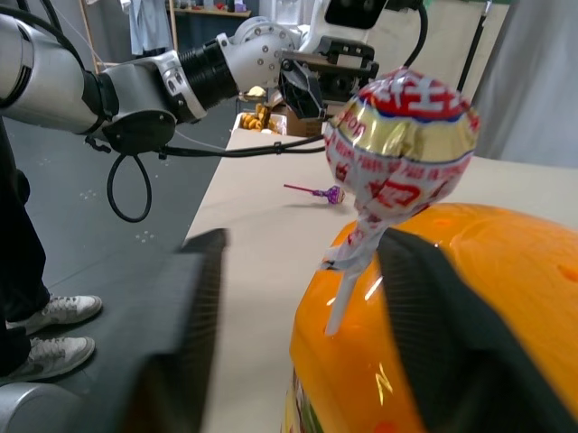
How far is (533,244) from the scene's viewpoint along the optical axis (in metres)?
0.13

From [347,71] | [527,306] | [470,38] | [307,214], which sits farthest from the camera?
[470,38]

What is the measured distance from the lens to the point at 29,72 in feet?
0.82

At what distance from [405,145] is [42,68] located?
278 millimetres

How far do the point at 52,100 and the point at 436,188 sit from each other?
28.8 cm

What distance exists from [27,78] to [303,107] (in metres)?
0.20

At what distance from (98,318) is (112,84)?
3.355 feet

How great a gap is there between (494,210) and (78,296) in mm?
1244

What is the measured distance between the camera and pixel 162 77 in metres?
0.33

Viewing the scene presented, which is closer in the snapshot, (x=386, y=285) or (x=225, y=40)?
(x=386, y=285)

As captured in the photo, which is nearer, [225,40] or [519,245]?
[519,245]

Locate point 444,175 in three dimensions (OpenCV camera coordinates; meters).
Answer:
(0.039, -0.009, 0.084)

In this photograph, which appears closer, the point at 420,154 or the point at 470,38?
the point at 420,154

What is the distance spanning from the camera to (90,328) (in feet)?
3.58

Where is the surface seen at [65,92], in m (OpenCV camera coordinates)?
(-0.165, -0.093, 0.272)

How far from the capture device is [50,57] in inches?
10.20

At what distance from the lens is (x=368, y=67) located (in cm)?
29.3

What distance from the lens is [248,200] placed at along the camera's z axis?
1.799ft

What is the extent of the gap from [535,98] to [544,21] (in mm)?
223

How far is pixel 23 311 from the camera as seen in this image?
1004 millimetres

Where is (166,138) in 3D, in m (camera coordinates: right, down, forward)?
(-0.113, -0.074, 0.353)

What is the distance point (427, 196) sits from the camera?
0.287 ft

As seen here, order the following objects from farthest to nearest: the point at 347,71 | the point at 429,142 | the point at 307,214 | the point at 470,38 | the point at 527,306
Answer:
the point at 470,38 > the point at 307,214 > the point at 347,71 > the point at 527,306 > the point at 429,142
